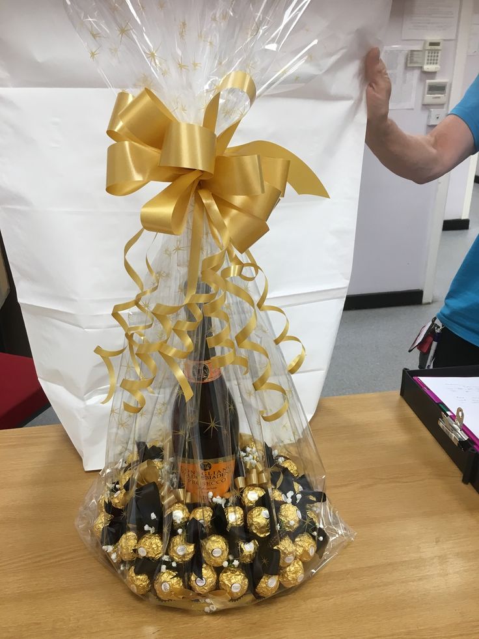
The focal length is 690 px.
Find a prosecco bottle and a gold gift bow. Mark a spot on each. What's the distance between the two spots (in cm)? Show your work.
Prosecco bottle: at (205, 426), depth ≈ 89.7 cm
Gold gift bow: at (226, 212), depth ≈ 84.5 cm
Offset across the image ≈ 27.1 cm
Depth offset = 89.7 − 84.5 = 5.2 cm
Distance = √(offset across the image² + depth offset²) = √(27.1² + 5.2²) = 27.6 cm
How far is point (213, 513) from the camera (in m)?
0.88
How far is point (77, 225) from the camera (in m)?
1.00
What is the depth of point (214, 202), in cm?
83.0
